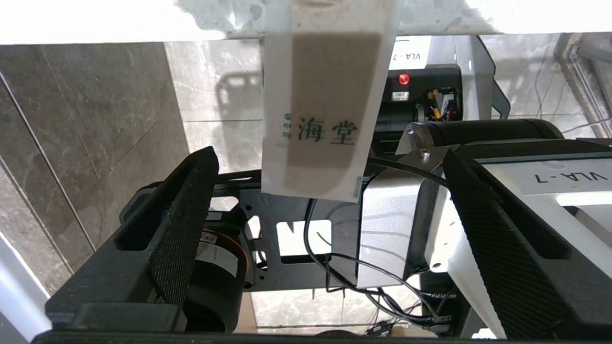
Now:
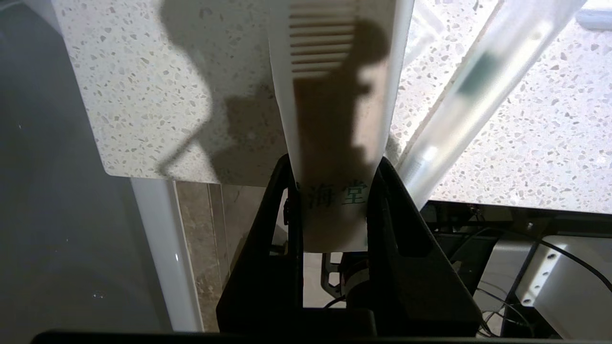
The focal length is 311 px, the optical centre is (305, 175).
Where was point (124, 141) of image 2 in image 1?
out of view
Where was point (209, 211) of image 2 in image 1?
[17, 192]
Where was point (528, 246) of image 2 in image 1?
[415, 186]
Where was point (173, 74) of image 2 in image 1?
out of view
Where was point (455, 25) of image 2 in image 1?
out of view
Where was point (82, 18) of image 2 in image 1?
out of view
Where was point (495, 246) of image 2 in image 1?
[367, 191]
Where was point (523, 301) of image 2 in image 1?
[432, 266]
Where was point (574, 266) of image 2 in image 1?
hidden
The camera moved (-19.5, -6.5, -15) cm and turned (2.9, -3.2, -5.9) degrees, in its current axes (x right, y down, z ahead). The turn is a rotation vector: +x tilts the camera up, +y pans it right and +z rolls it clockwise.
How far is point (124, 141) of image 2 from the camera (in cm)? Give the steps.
In image 1: out of view, so can't triangulate
Estimated depth ≈ 24.1 cm
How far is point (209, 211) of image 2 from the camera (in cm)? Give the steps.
In image 1: (17, 192)
Lens distortion: small
Corrected for the turn = (17, 192) rotated by (-2.9, 3.2, 5.9) degrees = (46, 179)
Parallax in x = 46 − 209 = -163 px
Pixels from centre = 46 − 305 = -259 px
Depth = (focal length × move right − pixels from centre × move ahead) ÷ parallax = (311 × (-19.5) − (-259) × (-15)) ÷ (-163) = (-6064.5 − 3885) ÷ (-163) = -9949.5 ÷ (-163) = 61.0 cm
